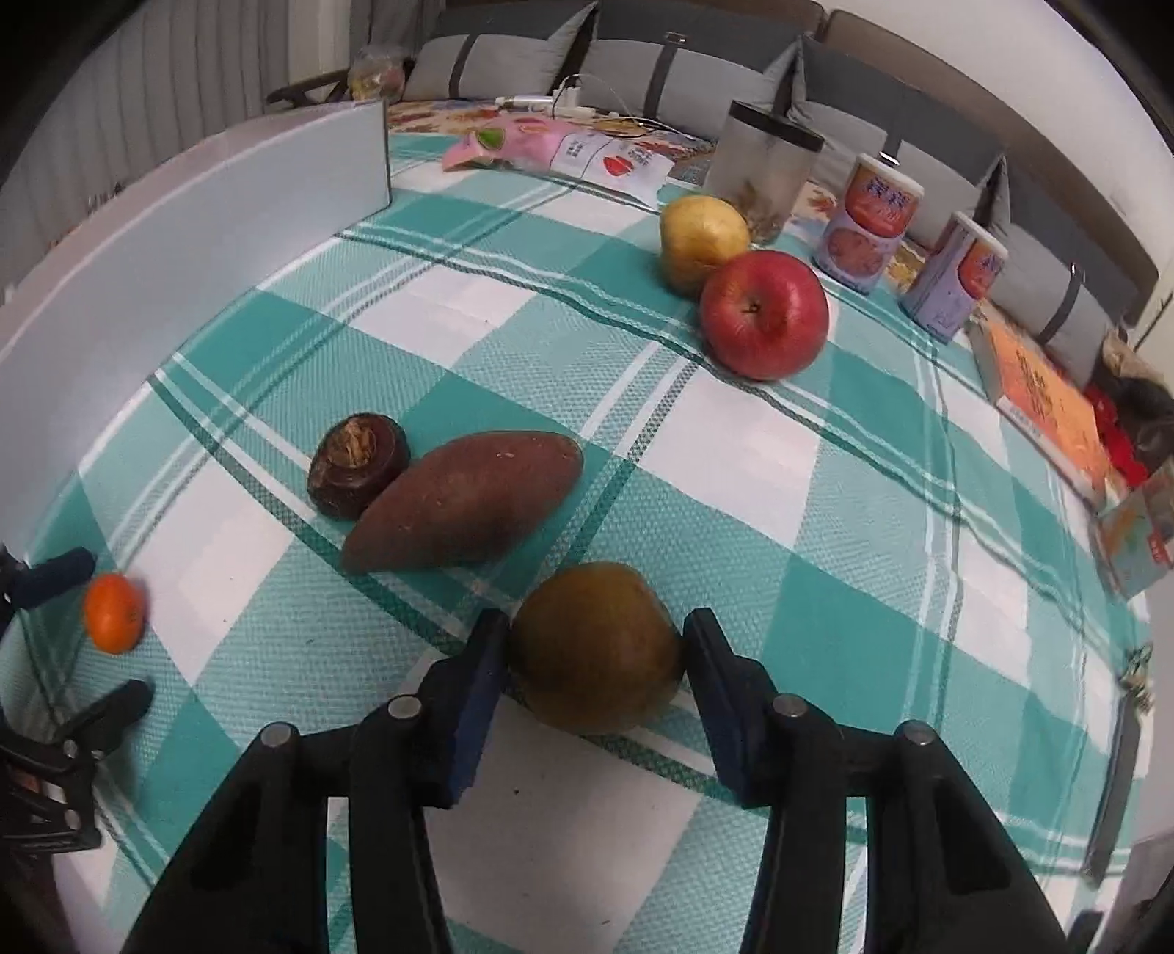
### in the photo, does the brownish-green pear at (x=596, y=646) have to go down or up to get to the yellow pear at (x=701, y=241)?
up

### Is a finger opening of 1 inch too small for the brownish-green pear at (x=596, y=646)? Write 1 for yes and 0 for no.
1

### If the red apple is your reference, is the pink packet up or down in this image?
up

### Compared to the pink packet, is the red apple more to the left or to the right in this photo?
right

